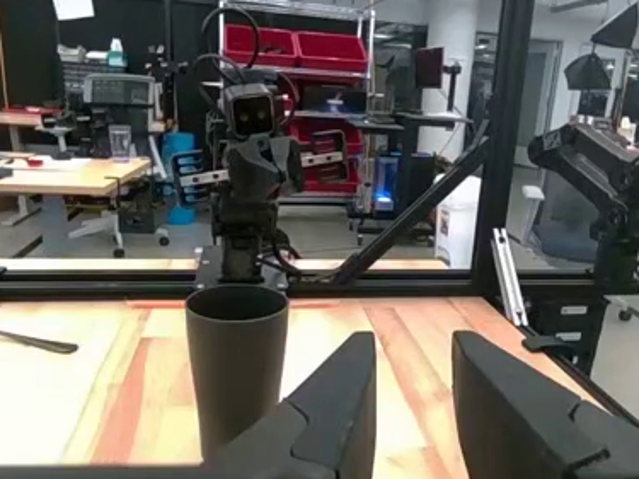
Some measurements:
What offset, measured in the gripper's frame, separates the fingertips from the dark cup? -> It's 0.100 meters left, 0.141 meters down and 0.230 meters forward.
